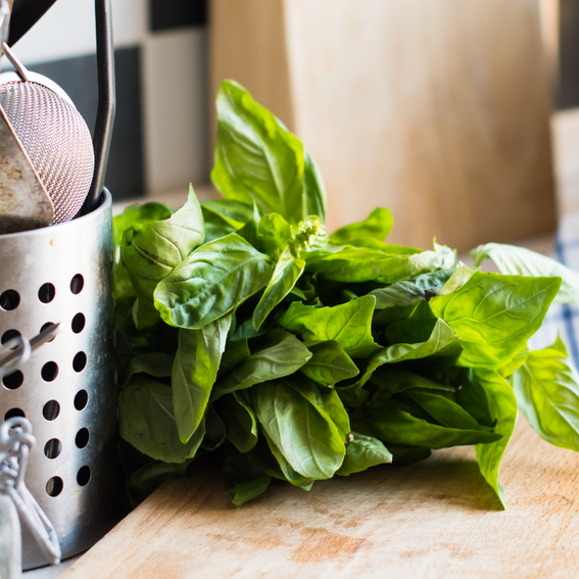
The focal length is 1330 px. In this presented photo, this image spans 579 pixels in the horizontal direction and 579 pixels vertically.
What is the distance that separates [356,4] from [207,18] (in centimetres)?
14

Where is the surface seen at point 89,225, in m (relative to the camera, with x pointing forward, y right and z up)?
(0.59, -0.09, 0.03)

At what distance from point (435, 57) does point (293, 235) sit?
0.56m

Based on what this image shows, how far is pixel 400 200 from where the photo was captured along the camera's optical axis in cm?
114

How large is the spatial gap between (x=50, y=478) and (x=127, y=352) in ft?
0.29

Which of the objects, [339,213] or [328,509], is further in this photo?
[339,213]

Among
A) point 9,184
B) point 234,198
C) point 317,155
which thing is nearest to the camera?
point 9,184

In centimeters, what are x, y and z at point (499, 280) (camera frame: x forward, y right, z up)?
(62, 10, 0)

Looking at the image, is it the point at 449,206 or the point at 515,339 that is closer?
the point at 515,339

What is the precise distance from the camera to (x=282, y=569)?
0.58 m

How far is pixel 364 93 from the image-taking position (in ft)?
3.65

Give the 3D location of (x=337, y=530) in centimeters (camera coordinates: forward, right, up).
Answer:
(61, 2, -11)

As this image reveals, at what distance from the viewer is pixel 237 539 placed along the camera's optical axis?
60 cm

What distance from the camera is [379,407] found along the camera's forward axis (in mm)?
661

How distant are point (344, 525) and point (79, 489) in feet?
0.41

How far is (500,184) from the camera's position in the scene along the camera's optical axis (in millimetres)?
1209

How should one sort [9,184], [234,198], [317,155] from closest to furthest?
[9,184] < [234,198] < [317,155]

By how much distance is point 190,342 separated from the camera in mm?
603

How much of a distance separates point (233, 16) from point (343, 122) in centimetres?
13

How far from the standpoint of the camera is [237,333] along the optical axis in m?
0.62

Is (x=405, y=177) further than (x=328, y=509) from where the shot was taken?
Yes

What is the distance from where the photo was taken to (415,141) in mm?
1147

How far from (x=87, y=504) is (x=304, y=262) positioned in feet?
0.50
